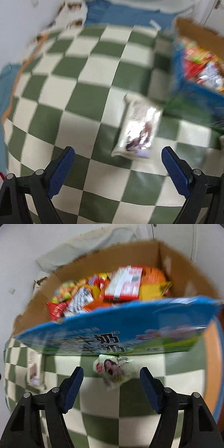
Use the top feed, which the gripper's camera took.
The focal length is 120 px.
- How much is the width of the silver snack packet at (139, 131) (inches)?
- It measures about 2.7 in.
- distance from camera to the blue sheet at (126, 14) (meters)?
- Approximately 0.899 m.
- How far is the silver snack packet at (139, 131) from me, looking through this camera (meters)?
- 0.209 m from the camera.
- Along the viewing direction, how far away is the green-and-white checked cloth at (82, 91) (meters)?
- 0.240 m, roughly.
